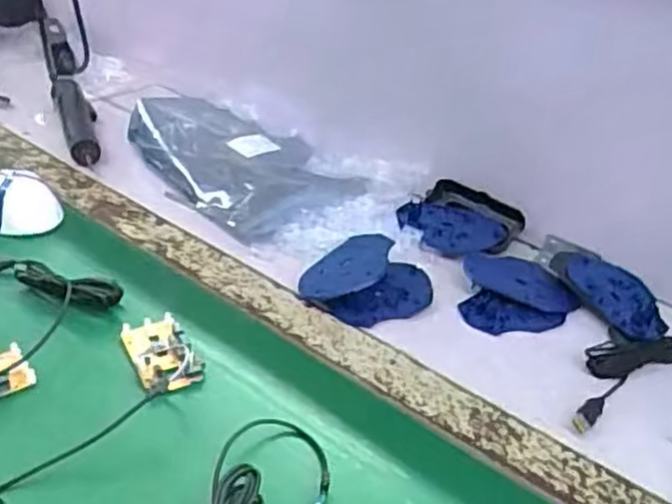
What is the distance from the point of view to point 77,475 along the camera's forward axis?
0.49 m

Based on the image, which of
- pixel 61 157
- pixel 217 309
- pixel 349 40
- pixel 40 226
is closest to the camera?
pixel 217 309

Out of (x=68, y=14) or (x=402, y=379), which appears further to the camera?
(x=68, y=14)

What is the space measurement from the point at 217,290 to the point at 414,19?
0.52 m

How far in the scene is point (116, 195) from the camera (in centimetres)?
81.6

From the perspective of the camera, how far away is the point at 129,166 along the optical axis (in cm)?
88.7

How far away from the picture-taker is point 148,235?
2.443 feet

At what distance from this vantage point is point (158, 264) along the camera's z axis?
2.306 ft

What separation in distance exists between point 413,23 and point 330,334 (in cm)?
54.6

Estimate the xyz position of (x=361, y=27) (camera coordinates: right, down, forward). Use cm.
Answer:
(3.8, -32.6, 106.5)

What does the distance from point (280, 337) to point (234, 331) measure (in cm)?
4.0

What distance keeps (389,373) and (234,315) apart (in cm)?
15.1

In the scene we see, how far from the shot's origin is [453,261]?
2.459 feet

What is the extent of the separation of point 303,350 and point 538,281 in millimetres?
249

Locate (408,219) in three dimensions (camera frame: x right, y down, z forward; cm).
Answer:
(7.8, -3.5, 78.2)

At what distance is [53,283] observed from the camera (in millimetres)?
651

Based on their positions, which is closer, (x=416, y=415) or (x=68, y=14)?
(x=416, y=415)

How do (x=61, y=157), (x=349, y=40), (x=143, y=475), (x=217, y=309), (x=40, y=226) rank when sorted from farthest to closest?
(x=349, y=40)
(x=61, y=157)
(x=40, y=226)
(x=217, y=309)
(x=143, y=475)

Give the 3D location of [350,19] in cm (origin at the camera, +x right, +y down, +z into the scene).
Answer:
(2.1, -33.1, 104.8)

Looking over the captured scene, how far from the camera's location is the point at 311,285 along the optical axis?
0.67 m

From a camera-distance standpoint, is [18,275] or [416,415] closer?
[416,415]

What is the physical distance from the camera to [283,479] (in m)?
0.49

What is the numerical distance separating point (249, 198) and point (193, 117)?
206mm
